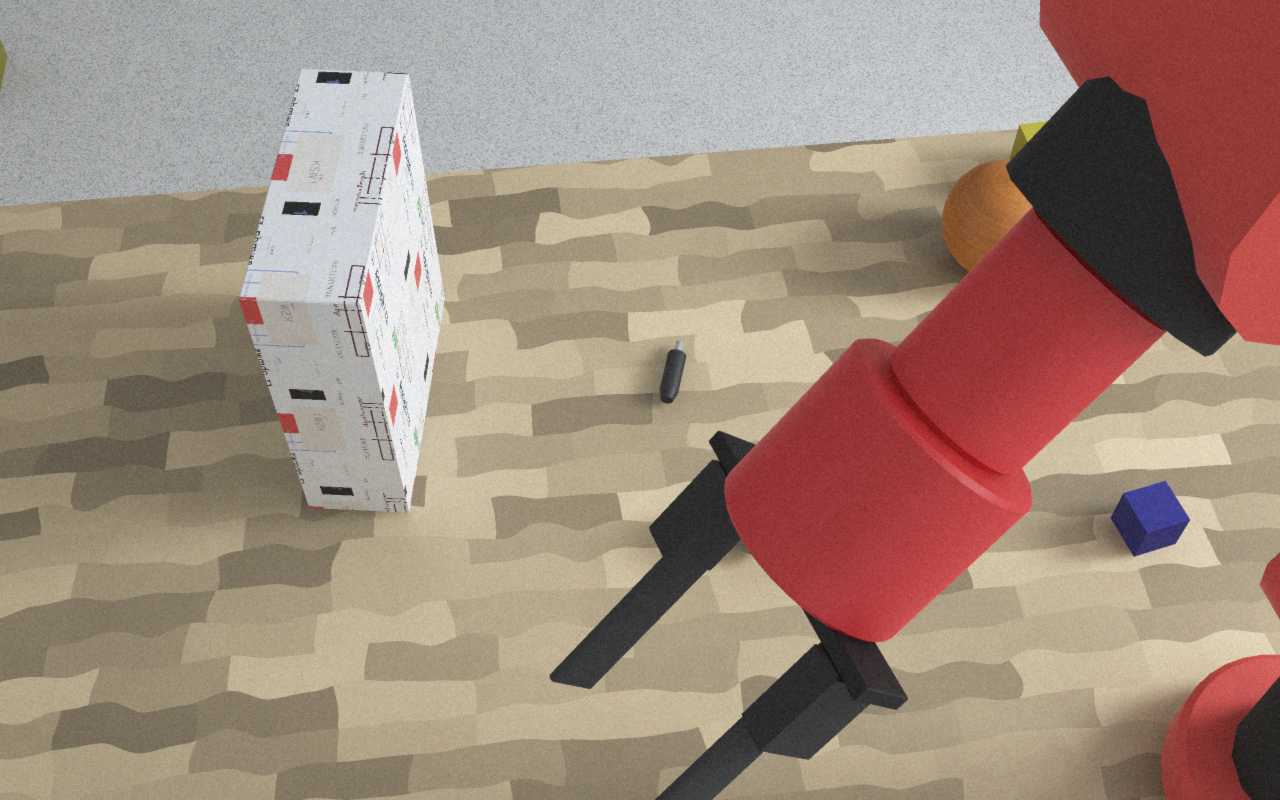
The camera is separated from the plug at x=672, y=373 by ninety-four centimetres.
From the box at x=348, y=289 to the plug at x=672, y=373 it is twenty-seven centimetres.
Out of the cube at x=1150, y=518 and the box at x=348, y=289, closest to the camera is the box.
